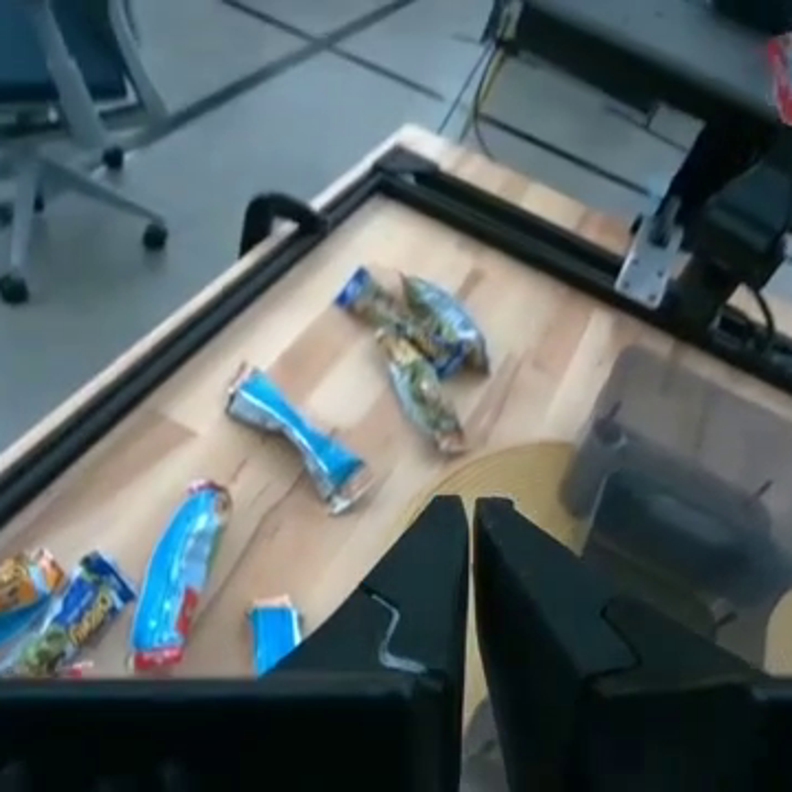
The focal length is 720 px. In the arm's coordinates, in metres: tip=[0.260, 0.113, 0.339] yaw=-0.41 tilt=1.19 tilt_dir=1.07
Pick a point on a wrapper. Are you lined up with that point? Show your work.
Wrapper: at (174, 579)
Going straight down, the gripper lands: below the image
Offset right in the image ≈ -0.081 m
Offset up in the image ≈ 0.170 m
Image right, in the arm's axes = (cos(yaw), sin(yaw)) = (cos(-0.41), sin(-0.41)) = (0.917, -0.399)
Image up, in the arm's axes = (-sin(yaw), cos(yaw)) = (0.399, 0.917)
Move = offset right * image right + offset up * image up = -0.081 * (0.917, -0.399) + 0.170 * (0.399, 0.917) = (-0.006, 0.188) m
Goal = tip + move = (0.260, 0.113) + (-0.006, 0.188) = (0.254, 0.301) m
Length of the move = sqrt((-0.006)^2 + 0.188^2) = 0.188 m
Lined up (within 0.02 m)? 0.188 >= 0.02, so no
